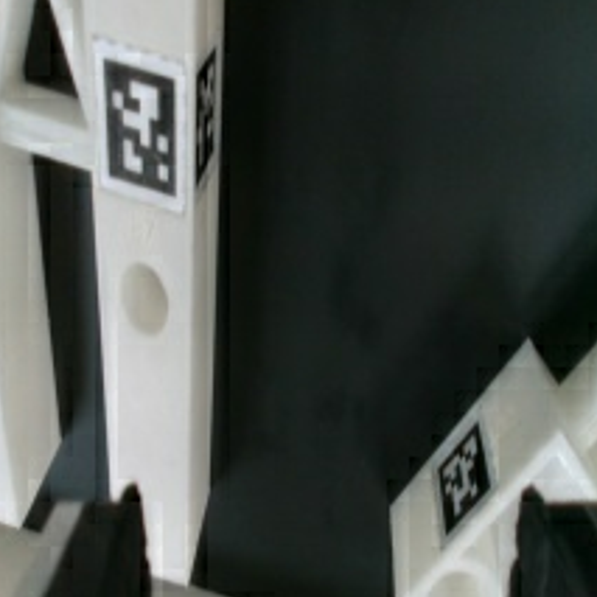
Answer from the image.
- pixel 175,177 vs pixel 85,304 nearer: pixel 175,177
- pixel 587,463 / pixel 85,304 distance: 0.19 m
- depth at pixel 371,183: 0.15 m
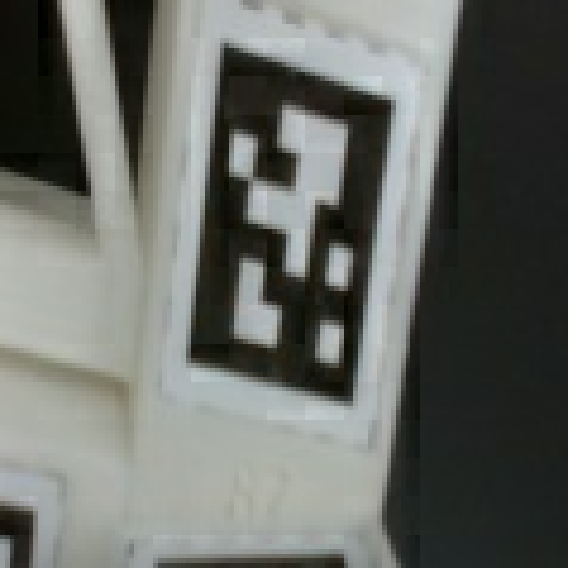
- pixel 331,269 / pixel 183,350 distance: 0.02 m
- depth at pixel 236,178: 0.08 m
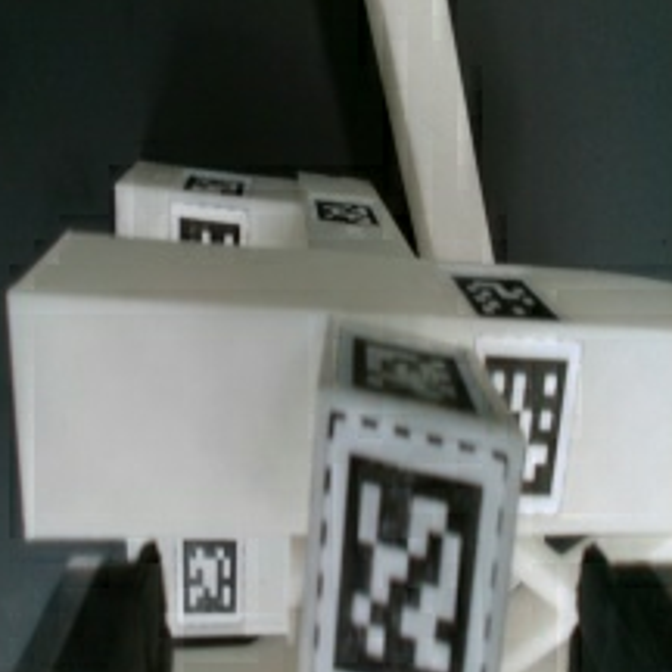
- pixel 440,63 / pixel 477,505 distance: 0.11 m
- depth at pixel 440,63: 0.16 m
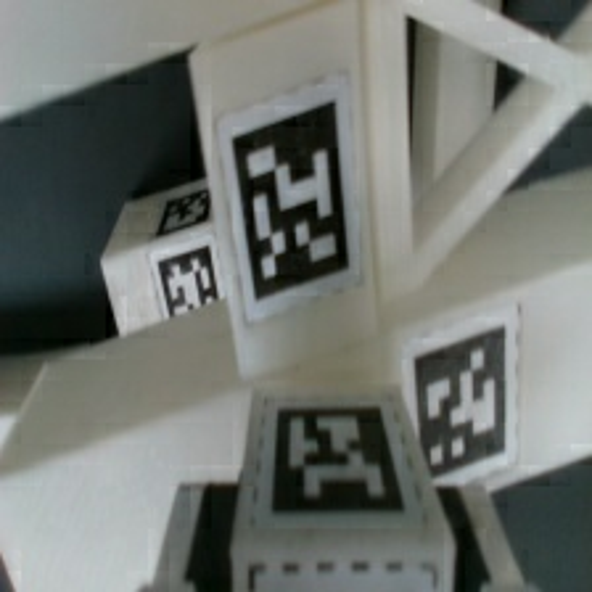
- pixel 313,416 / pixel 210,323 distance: 0.04 m
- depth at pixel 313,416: 0.07 m
